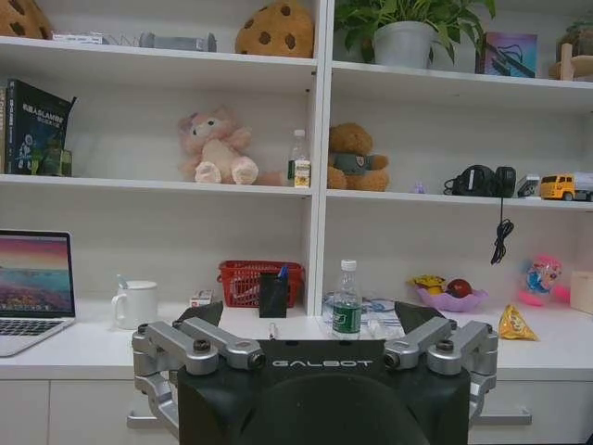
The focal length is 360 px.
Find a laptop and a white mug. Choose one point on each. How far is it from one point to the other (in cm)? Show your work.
Laptop: pixel (32, 287), depth ~ 80.9 cm
White mug: pixel (139, 303), depth ~ 80.4 cm
Gap across the image ~ 24.7 cm
Depth gap = 80.9 - 80.4 = 0.5 cm
Straight-line distance = sqrt(gap across the image**2 + depth gap**2) = sqrt(24.7**2 + 0.5**2) = 24.7 cm
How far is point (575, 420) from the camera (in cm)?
69.7
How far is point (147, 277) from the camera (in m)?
1.17
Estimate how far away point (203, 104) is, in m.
1.17
